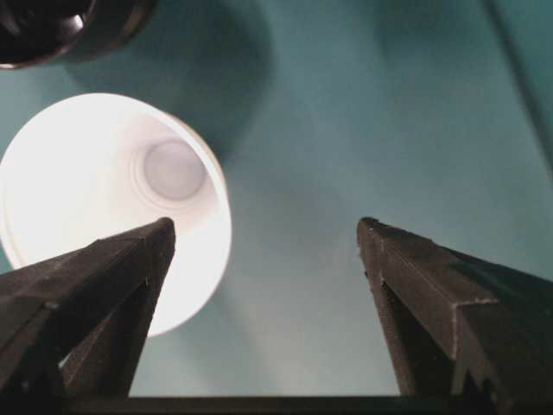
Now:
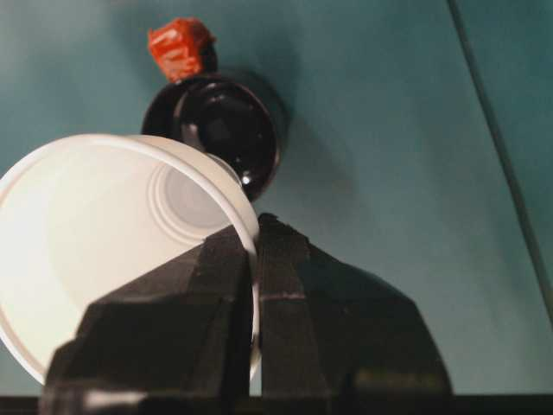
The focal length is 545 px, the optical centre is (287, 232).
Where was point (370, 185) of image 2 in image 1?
[302, 46]
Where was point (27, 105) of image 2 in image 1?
out of view
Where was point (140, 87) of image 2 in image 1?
out of view
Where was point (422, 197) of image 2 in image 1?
[382, 58]
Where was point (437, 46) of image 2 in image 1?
out of view
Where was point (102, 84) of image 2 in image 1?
out of view
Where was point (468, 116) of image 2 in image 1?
out of view
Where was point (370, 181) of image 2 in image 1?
[301, 39]
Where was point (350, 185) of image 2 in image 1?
[272, 49]
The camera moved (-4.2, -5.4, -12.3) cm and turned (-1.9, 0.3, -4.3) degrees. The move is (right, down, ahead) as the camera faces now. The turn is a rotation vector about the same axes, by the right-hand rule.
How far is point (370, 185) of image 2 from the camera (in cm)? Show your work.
Same point in image 1: (302, 46)
Lens distortion: small
With the camera's turn undone = (302, 46) rotated by (1.9, -0.3, 4.3) degrees = (314, 27)
Shift in y = 27 - 185 = -158 px
Pixels from centre = 27 - 232 = -205 px
Depth = (focal length * move down - pixels from centre * move ahead) / shift = (545 * (-5.4) - (-205) * (-12.3)) / (-158) = (-2943 - 2521.5) / (-158) = -5464.5 / (-158) = 34.6 cm
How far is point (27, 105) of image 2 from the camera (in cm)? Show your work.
Same point in image 1: out of view, so can't triangulate
Estimated depth ≈ 34.8 cm
